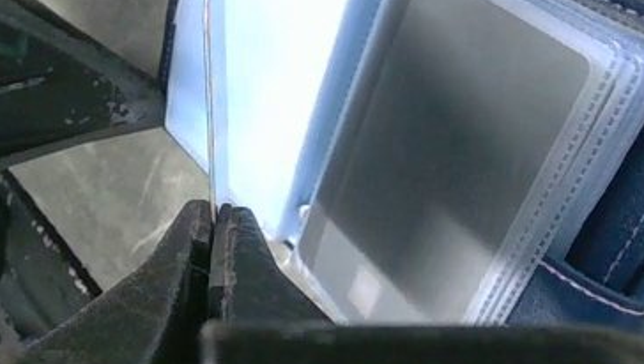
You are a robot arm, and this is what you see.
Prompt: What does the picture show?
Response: Dark gripper jaws hold the edge of a clear plastic sleeve in an open dark blue card holder, with a grey card in another sleeve beside it.

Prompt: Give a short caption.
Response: Gripper at an open card holder

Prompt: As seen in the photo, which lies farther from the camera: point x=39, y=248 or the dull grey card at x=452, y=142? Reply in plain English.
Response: I'd go with point x=39, y=248.

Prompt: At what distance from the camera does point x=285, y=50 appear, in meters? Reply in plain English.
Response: It's about 0.199 m away.

